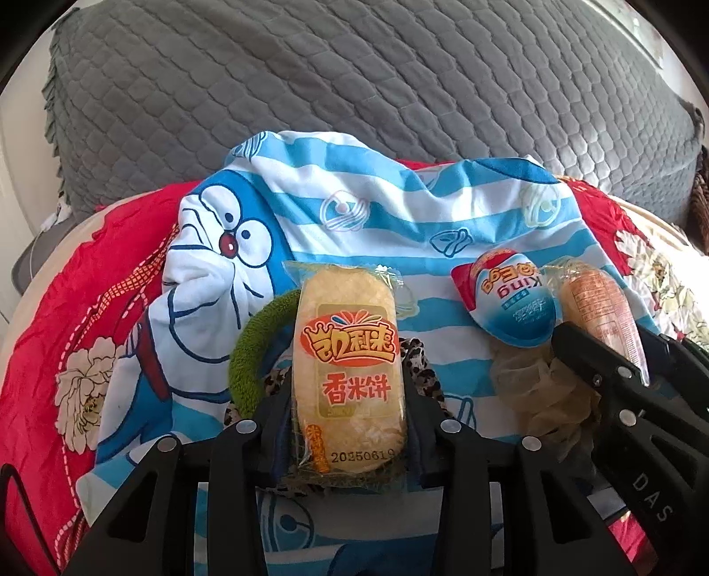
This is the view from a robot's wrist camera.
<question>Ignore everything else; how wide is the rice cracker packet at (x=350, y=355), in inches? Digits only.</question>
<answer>1.6</answer>
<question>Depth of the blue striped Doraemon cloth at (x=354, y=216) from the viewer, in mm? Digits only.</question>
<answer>186</answer>
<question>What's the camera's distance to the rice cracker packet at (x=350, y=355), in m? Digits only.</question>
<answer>0.102</answer>
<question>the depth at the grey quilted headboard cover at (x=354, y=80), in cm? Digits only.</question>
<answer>30.6</answer>
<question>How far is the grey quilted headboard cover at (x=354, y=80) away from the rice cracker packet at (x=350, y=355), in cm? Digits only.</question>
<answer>40.5</answer>
